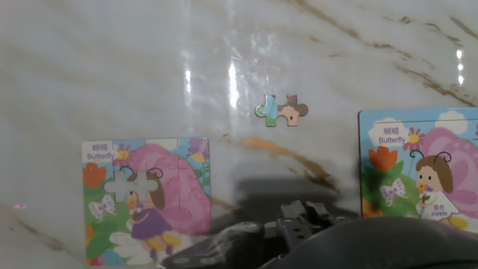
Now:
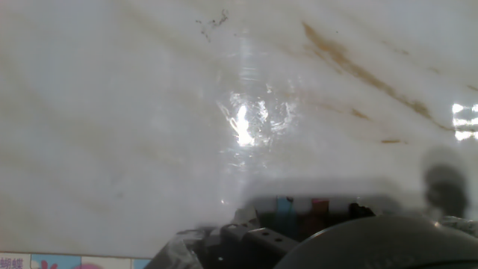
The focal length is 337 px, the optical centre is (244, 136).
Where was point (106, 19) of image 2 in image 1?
out of view
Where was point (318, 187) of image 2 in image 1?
[290, 87]
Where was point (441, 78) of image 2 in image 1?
[365, 12]
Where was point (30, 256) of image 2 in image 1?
[111, 142]
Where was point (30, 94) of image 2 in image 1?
[97, 37]
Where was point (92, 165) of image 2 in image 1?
[145, 82]
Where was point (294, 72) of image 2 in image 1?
[272, 13]
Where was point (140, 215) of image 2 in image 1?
[180, 112]
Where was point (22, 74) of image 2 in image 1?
[90, 24]
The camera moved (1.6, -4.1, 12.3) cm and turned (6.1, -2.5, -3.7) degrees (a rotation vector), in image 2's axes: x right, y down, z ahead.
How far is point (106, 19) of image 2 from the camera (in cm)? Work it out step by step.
Same point in image 1: out of view, so can't triangulate
Depth ≈ 21.9 cm
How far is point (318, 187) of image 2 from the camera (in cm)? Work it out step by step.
Same point in image 1: (290, 87)
Lens distortion: small
Corrected for the turn = (290, 87) rotated by (-6.1, 2.5, 3.7) degrees = (306, 127)
Shift in y = 127 - 187 = -60 px
Pixels from centre = 127 - 136 = -9 px
Depth = (focal length · move down - pixels from centre · move ahead) / shift = (337 · (-4.1) - (-9) · 12.3) / (-60) = (-1381.7 - (-110.7)) / (-60) = -1271 / (-60) = 21.2 cm
